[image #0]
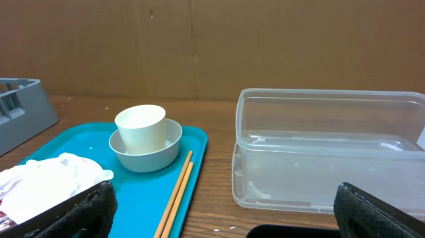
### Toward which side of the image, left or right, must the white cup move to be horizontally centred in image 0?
right

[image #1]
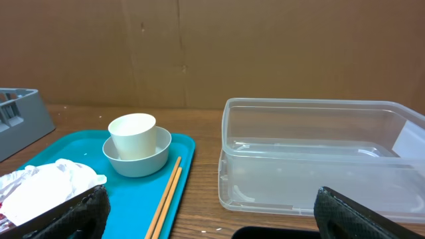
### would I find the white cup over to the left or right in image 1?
left

